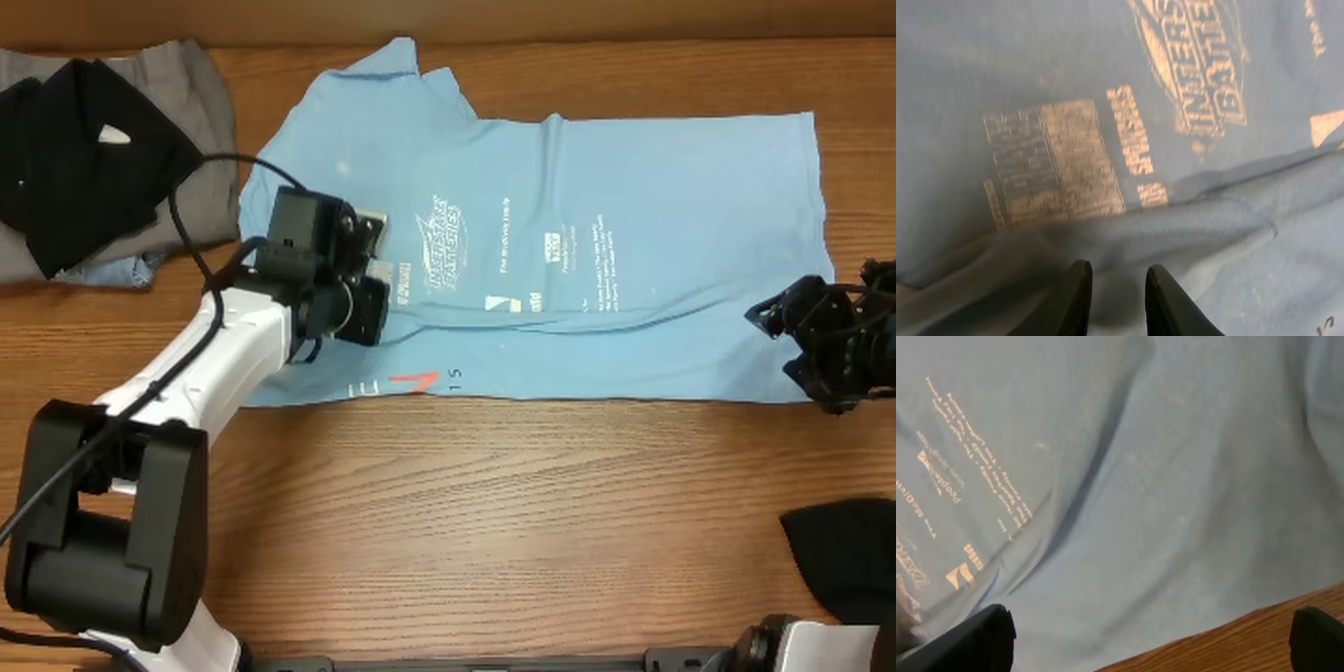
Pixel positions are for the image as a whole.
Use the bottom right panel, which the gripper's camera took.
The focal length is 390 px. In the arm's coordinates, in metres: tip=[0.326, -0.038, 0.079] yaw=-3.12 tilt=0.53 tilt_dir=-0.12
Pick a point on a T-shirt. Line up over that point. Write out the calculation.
T-shirt: at (1191, 428)
Going straight down, the gripper lands at: (1255, 503)
Gap right in the image ~ -0.032 m
Gap up in the image ~ 0.029 m
Image right, in the arm's axes = (cos(yaw), sin(yaw)) = (cos(-3.12), sin(-3.12)) = (-1.000, -0.022)
Image up, in the arm's axes = (-sin(yaw), cos(yaw)) = (0.022, -1.000)
Move = gap right * image right + gap up * image up = -0.032 * (-1.000, -0.022) + 0.029 * (0.022, -1.000) = (0.033, -0.028) m
New position = tip + move = (0.326, -0.038) + (0.033, -0.028) = (0.359, -0.066) m
Length of the move = sqrt(0.033**2 + (-0.028)**2) = 0.043 m
Lined up to begin with (within 0.02 m)? 0.043 >= 0.02, so no
